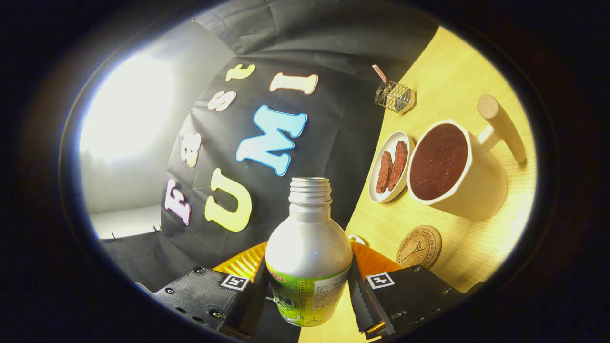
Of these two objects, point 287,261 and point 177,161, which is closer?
point 287,261

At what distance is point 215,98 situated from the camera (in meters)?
0.77

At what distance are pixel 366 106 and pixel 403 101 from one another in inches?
14.13

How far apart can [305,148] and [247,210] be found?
410 millimetres

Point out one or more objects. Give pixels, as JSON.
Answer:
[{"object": "table", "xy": [458, 81]}]

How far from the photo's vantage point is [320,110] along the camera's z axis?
665 millimetres

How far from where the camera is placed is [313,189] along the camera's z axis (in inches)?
3.73

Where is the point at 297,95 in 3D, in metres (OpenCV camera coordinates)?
(-0.063, -0.473, 0.688)

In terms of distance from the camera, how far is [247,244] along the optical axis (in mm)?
651

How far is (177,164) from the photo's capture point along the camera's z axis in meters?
0.77

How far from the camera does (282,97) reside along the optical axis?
0.70 m

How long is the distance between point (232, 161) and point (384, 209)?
0.69 metres

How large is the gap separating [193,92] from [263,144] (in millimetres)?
996

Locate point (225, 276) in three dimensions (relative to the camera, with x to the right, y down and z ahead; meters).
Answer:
(-0.049, 0.066, 0.063)

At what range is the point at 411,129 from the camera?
1.030ft

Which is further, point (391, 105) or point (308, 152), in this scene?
point (308, 152)

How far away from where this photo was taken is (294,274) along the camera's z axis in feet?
0.26
